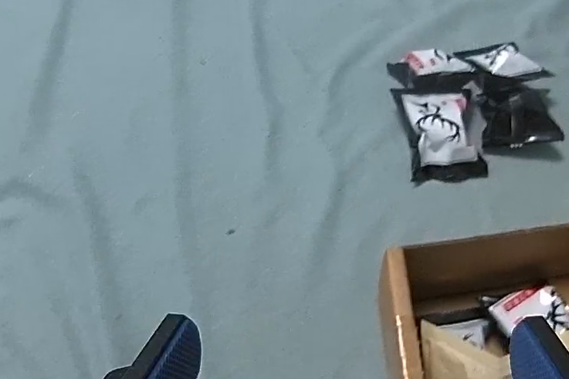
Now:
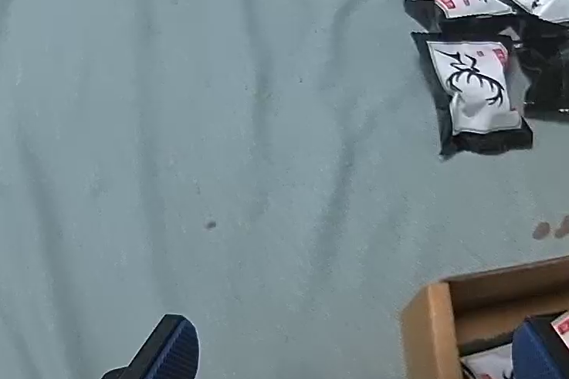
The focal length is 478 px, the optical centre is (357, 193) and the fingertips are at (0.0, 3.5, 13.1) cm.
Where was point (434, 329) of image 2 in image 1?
[393, 283]
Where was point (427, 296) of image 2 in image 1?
[387, 260]
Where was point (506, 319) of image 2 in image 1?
[466, 307]
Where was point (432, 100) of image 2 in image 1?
[407, 140]
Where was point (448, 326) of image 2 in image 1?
[404, 286]
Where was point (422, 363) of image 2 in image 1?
[389, 324]
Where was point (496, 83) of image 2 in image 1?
[455, 125]
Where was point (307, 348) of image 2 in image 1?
[307, 325]
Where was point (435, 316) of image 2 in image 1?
[394, 278]
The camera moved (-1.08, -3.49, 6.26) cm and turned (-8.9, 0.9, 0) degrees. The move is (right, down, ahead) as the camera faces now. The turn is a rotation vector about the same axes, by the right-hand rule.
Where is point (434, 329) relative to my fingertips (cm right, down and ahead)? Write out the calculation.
In image 1: (393, 283)
Lens distortion: small
Corrected for the turn = (393, 283) rotated by (8.9, -0.9, 0) degrees = (385, 208)
Parallax in y = 208 - 329 = -121 px
Pixels from centre = 208 - 193 = 15 px
Depth = (focal length * move down - pixels from centre * move ahead) / parallax = (478 * (-3.49) - 15 * 6.26) / (-121) = (-1668.22 - 93.9) / (-121) = -1762.12 / (-121) = 14.6 cm
Right of the camera: about 2.4 cm
Down from the camera: about 4.3 cm
Offset = (right, down, depth) - fingertips = (2.4, 4.3, 14.6) - (0.0, 3.5, 13.1) = (2.4, 0.8, 1.5) cm
Between the fingers? maybe
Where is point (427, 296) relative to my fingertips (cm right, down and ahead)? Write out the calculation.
In image 1: (387, 260)
Lens distortion: small
Corrected for the turn = (387, 260) rotated by (8.9, -0.9, 0) degrees = (379, 185)
Parallax in y = 185 - 296 = -111 px
Pixels from centre = 185 - 193 = -8 px
Depth = (focal length * move down - pixels from centre * move ahead) / parallax = (478 * (-3.49) - (-8) * 6.26) / (-111) = (-1668.22 - (-50.08)) / (-111) = -1618.14 / (-111) = 14.6 cm
Right of the camera = (x - centre x) * depth / focal length = (427 - 357) * 14.6 / 478 = 2.1 cm
Down from the camera = (y - centre y) * depth / focal length = (296 - 193) * 14.6 / 478 = 3.1 cm
Offset = (right, down, depth) - fingertips = (2.1, 3.1, 14.6) - (0.0, 3.5, 13.1) = (2.1, -0.4, 1.5) cm
Between the fingers? no
